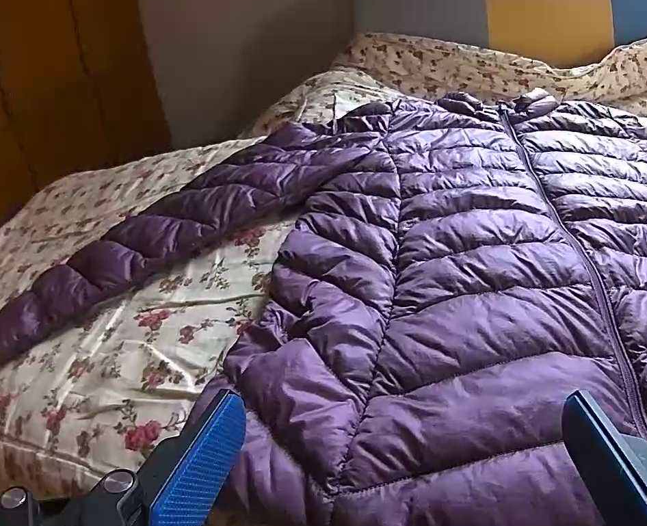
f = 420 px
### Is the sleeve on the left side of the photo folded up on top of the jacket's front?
No, that sleeve is stretched out to the left, away from the jacket's body.

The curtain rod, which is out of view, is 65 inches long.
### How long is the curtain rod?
65 inches

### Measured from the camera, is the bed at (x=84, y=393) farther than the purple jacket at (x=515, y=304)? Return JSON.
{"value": true}

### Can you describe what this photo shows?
A quilted jacket is laid out on a bed with a flower-patterned sheet, with one sleeve stretched out to the left. Two gripper fingers reach in from the bottom of the view. Behind the bed are a plain wall and some blocks of colour.

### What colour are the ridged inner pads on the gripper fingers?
The ridged pads are blue.

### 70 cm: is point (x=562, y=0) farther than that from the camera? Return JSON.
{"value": true}

